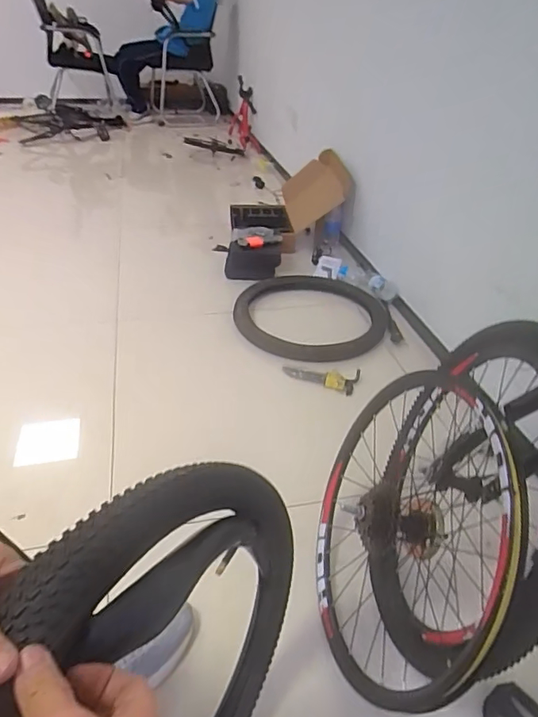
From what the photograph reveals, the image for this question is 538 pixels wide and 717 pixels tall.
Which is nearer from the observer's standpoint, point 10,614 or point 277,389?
point 10,614

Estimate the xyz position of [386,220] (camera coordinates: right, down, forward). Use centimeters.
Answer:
(60.2, -70.8, 255.7)

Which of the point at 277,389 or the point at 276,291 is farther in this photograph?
the point at 276,291

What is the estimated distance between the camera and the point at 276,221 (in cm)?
213.7

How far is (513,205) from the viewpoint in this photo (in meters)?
2.246

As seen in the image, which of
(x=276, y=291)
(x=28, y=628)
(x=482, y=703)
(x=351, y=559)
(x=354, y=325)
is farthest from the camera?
(x=276, y=291)

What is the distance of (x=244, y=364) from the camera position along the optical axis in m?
1.463

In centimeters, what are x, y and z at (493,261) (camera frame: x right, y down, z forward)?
(107.2, -46.5, 239.3)

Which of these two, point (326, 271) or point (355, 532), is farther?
point (326, 271)

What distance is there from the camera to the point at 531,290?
2.267 m

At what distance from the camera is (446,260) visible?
2.560 metres

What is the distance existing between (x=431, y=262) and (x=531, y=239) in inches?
20.90

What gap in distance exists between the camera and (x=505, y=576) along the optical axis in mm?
523

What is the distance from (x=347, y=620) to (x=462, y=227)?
2186 mm

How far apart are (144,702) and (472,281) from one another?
245.5cm

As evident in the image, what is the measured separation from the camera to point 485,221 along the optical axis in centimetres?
226.0

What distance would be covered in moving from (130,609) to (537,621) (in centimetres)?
43.5

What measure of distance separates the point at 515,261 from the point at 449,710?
1.986 metres

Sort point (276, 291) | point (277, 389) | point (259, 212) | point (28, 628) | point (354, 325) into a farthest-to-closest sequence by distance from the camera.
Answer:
point (259, 212) > point (276, 291) > point (354, 325) > point (277, 389) > point (28, 628)

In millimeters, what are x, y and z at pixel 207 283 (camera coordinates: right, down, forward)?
(-247, -301, 2010)

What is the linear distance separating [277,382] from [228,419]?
0.556ft

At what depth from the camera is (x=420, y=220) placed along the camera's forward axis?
2585mm

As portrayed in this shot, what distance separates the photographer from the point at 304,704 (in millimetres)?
726
